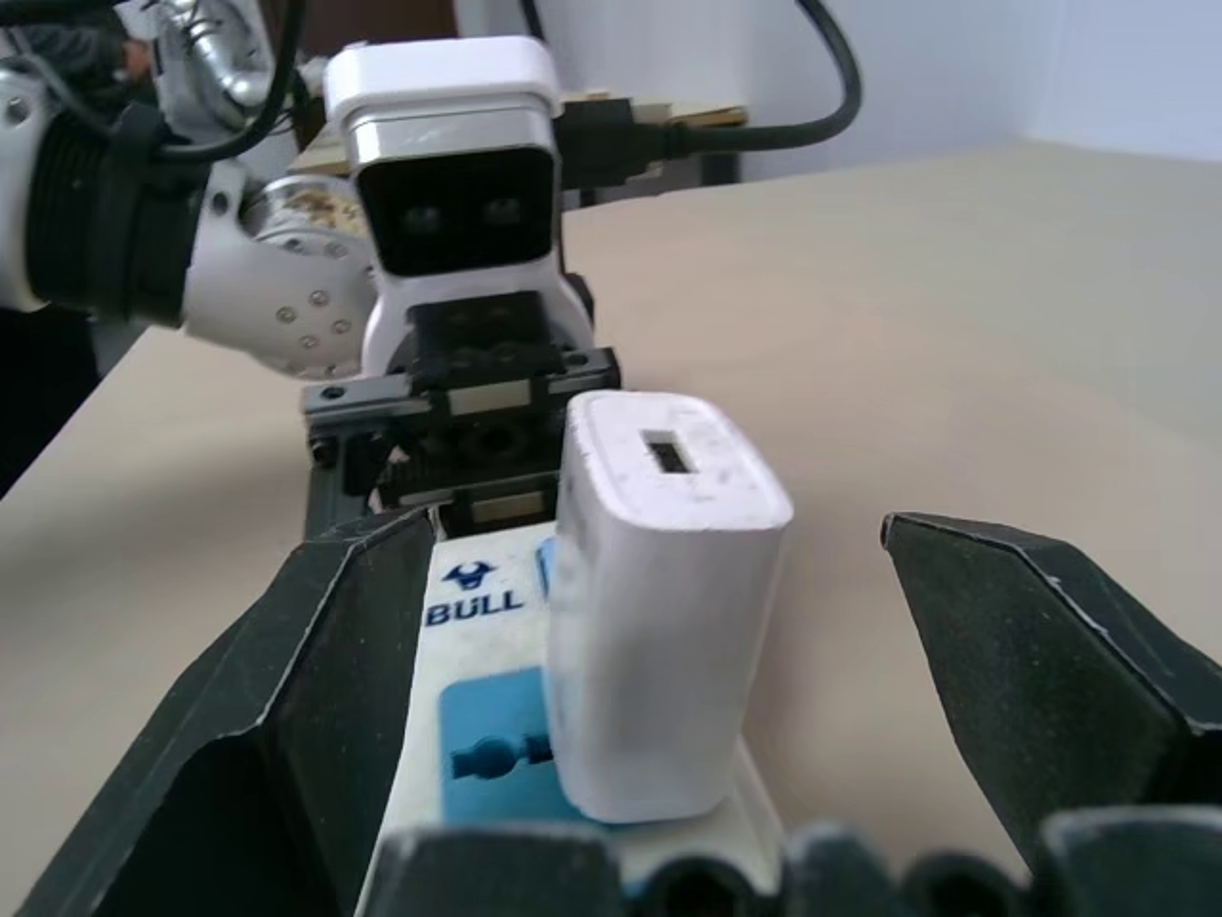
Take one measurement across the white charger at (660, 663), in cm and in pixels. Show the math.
Real span ≈ 6.0 cm
Edge pixels: (646, 820), (685, 397)
Span in the image = √((685 - 646)² + (820 - 397)²) = 425 px
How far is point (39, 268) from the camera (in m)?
0.21
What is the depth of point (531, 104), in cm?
15.3
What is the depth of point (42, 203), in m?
0.20
